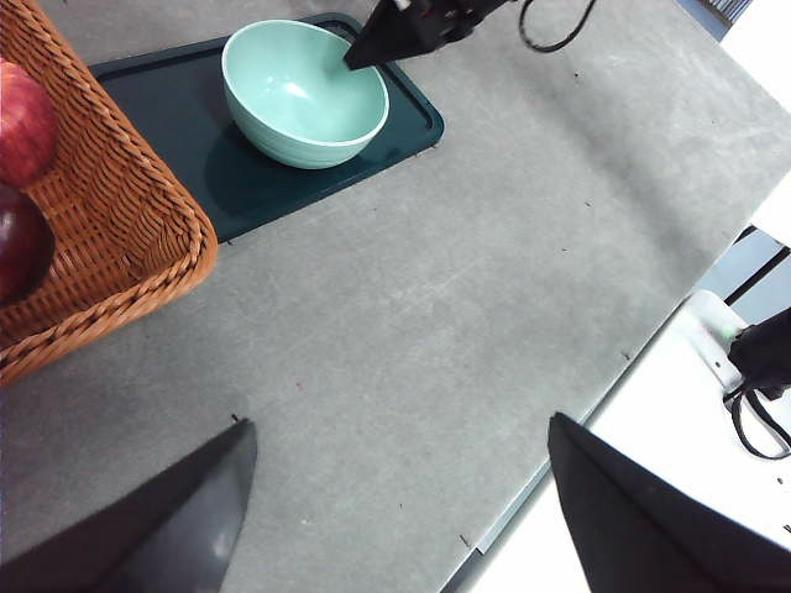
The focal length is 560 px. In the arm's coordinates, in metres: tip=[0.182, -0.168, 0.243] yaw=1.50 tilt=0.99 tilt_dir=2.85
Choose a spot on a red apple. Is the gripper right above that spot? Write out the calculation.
Red apple: at (29, 124)
Spot straight below the gripper: (273, 579)
Error right in the picture ≈ -0.165 m
Error up in the picture ≈ 0.198 m
Picture right, in the arm's axes = (cos(yaw), sin(yaw)) = (cos(1.50), sin(1.50)) = (0.071, 0.997)
Picture up, in the arm's axes = (-sin(yaw), cos(yaw)) = (-0.997, 0.071)
Move = error right × picture right + error up × picture up = -0.165 × (0.071, 0.997) + 0.198 × (-0.997, 0.071) = (-0.209, -0.150) m
New position = tip + move = (0.182, -0.168) + (-0.209, -0.150) = (-0.027, -0.318) m
Distance to move = √((-0.209)² + (-0.150)²) = 0.257 m
Lined up (within 0.02 m)? 0.257 ≥ 0.02, so no
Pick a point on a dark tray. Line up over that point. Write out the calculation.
Dark tray: at (168, 92)
Spot straight below the gripper: (273, 579)
Error right in the picture ≈ -0.123 m
Error up in the picture ≈ 0.323 m
Picture right, in the arm's axes = (cos(yaw), sin(yaw)) = (cos(1.50), sin(1.50)) = (0.071, 0.997)
Picture up, in the arm's axes = (-sin(yaw), cos(yaw)) = (-0.997, 0.071)
Move = error right × picture right + error up × picture up = -0.123 × (0.071, 0.997) + 0.323 × (-0.997, 0.071) = (-0.331, -0.100) m
New position = tip + move = (0.182, -0.168) + (-0.331, -0.100) = (-0.149, -0.268) m
Distance to move = √((-0.331)² + (-0.100)²) = 0.346 m
Lined up already (within 0.02 m)? 0.346 ≥ 0.02, so no
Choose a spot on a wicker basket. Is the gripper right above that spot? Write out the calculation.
Wicker basket: at (136, 237)
Spot straight below the gripper: (273, 579)
Error right in the picture ≈ -0.108 m
Error up in the picture ≈ 0.173 m
Picture right, in the arm's axes = (cos(yaw), sin(yaw)) = (cos(1.50), sin(1.50)) = (0.071, 0.997)
Picture up, in the arm's axes = (-sin(yaw), cos(yaw)) = (-0.997, 0.071)
Move = error right × picture right + error up × picture up = -0.108 × (0.071, 0.997) + 0.173 × (-0.997, 0.071) = (-0.180, -0.095) m
New position = tip + move = (0.182, -0.168) + (-0.180, -0.095) = (0.002, -0.263) m
Distance to move = √((-0.180)² + (-0.095)²) = 0.204 m
Lined up (within 0.02 m)? 0.204 ≥ 0.02, so no
